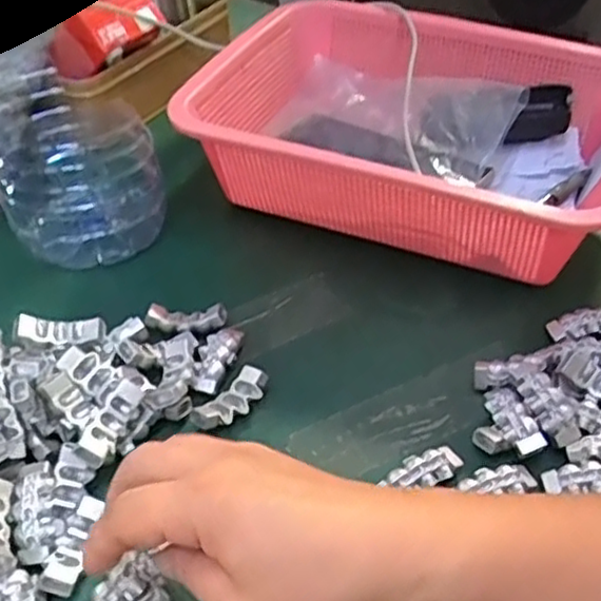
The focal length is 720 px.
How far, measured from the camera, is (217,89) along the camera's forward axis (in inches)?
20.70

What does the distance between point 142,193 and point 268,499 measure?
0.304 metres

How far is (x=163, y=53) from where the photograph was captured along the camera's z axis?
61.4 cm

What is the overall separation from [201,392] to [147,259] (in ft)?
0.450

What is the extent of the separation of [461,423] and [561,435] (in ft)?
0.174

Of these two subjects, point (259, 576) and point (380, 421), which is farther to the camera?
point (380, 421)

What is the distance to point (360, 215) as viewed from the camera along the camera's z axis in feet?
1.589

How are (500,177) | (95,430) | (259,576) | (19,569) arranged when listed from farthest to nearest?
(500,177)
(95,430)
(19,569)
(259,576)

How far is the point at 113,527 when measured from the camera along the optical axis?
272 mm

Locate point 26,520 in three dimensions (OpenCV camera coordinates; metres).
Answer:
(-0.127, 0.103, 0.340)

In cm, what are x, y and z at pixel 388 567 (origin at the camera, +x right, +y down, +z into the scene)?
(3.1, 9.5, 25.1)

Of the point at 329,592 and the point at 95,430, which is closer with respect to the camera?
the point at 329,592

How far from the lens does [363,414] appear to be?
0.402 metres

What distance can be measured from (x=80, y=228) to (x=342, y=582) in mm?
328

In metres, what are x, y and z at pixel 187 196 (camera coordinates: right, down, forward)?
(-0.085, -0.078, 0.559)

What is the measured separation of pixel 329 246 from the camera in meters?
0.506

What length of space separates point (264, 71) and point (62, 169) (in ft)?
0.610

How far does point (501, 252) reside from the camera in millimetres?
448

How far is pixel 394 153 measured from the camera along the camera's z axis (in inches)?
19.87

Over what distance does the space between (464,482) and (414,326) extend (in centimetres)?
12.3

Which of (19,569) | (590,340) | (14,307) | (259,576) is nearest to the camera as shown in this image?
(259,576)

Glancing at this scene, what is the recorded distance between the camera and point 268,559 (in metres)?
0.249

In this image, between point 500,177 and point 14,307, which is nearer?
point 14,307
